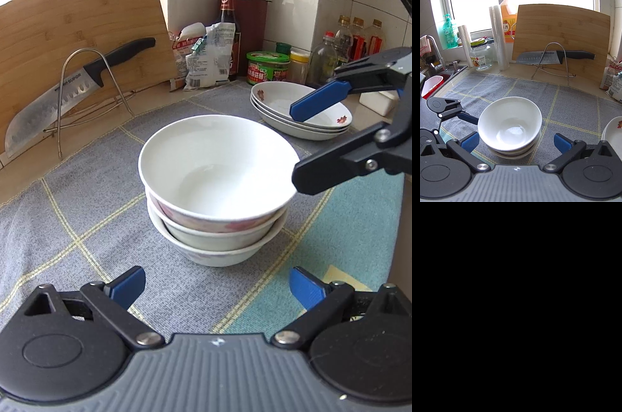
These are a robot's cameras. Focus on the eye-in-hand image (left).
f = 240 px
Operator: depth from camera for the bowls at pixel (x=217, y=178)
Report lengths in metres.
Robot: 0.199 m
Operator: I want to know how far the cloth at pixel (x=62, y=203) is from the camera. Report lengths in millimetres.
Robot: 250 mm
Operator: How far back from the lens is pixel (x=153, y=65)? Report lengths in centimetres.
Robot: 36.2 cm
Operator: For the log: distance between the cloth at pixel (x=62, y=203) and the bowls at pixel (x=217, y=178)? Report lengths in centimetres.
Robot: 19.2 cm
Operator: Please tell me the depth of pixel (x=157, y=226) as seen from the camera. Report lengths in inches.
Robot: 6.3 in
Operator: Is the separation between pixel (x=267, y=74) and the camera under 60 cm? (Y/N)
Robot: Y
